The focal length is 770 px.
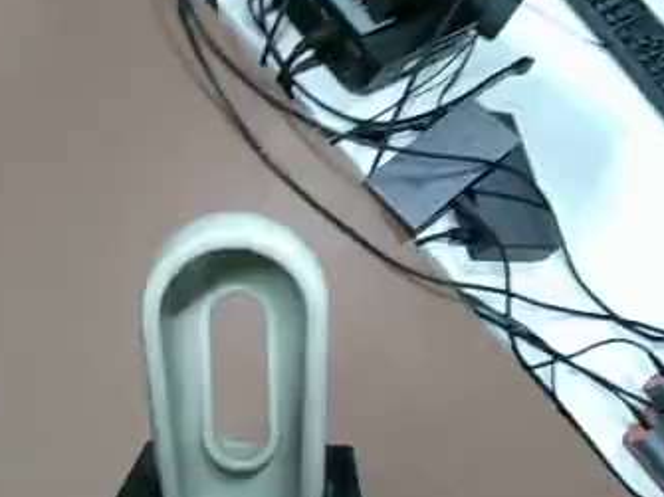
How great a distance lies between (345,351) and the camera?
0.58 m

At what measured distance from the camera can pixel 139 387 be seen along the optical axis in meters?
0.49

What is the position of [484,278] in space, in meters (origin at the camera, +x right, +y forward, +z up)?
(0.135, 0.691, -0.026)

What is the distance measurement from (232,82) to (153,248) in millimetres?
184

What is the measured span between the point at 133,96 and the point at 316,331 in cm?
51.4

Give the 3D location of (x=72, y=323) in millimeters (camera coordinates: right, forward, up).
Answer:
(-168, 490, -49)

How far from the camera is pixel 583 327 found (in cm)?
72.2

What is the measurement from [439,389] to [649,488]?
216 millimetres

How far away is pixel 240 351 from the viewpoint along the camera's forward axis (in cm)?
53.9

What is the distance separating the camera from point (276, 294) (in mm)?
128

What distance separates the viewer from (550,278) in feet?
2.39

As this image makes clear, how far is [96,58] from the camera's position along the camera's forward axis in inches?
23.43

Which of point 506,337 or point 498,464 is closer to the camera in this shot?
point 498,464

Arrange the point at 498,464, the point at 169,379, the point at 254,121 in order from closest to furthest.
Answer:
the point at 169,379, the point at 498,464, the point at 254,121

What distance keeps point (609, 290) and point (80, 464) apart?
20.83 inches

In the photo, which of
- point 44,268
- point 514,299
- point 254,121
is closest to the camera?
point 44,268

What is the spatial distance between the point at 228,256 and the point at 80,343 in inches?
15.59

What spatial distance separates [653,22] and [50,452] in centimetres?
92.8

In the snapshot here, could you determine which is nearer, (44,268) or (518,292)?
(44,268)

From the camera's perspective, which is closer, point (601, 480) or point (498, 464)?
point (498, 464)

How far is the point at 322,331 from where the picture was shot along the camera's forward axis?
0.408 feet

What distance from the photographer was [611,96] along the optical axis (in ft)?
3.06

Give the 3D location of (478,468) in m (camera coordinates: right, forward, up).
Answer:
(0.111, 0.591, -0.167)
